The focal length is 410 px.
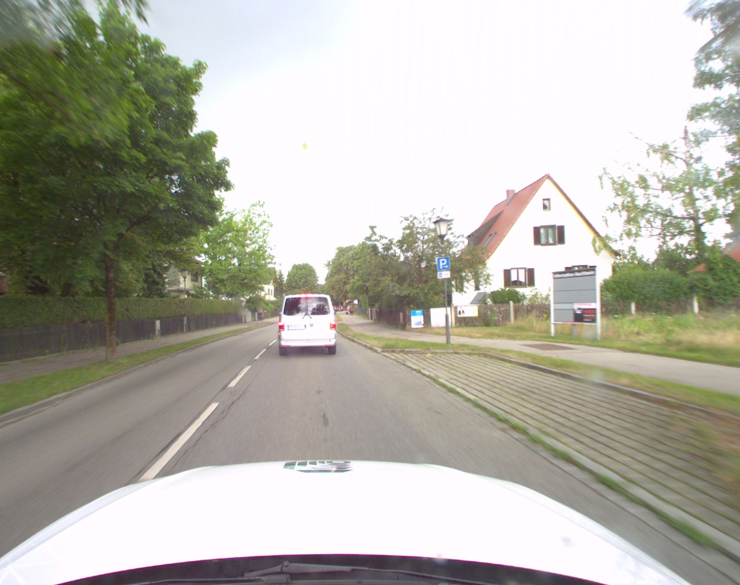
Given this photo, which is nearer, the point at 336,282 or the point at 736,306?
the point at 736,306

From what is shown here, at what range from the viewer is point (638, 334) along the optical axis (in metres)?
15.7

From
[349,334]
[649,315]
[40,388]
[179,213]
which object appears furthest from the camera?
[649,315]

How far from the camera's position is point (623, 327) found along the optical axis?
15113mm

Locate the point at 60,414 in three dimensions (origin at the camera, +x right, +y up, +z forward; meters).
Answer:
(-5.16, -2.00, 6.08)

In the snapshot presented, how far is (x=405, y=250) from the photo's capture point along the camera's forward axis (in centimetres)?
2154

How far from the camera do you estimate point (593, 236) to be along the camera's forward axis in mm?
29371

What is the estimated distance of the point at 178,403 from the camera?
652 centimetres

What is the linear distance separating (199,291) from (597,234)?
3277cm

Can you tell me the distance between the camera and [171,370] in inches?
411

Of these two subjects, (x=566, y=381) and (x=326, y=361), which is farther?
(x=326, y=361)

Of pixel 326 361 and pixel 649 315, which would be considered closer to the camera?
pixel 326 361

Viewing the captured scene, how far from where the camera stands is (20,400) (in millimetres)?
6656

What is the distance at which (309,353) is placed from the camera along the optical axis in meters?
13.8

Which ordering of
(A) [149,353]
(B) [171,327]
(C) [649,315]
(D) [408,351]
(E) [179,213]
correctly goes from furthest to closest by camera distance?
(B) [171,327] > (C) [649,315] > (A) [149,353] > (D) [408,351] > (E) [179,213]

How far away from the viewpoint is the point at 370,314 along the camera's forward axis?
41043 millimetres

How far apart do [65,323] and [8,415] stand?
32.0 feet

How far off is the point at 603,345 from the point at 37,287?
21.9m

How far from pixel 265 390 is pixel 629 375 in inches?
251

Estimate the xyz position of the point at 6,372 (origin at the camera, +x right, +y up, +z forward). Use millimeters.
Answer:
(-10097, -2171, 9958)

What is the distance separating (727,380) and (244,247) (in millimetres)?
39995

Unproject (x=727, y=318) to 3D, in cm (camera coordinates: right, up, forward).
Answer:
(1422, -109, 1891)

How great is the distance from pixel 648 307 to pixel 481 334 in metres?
10.3
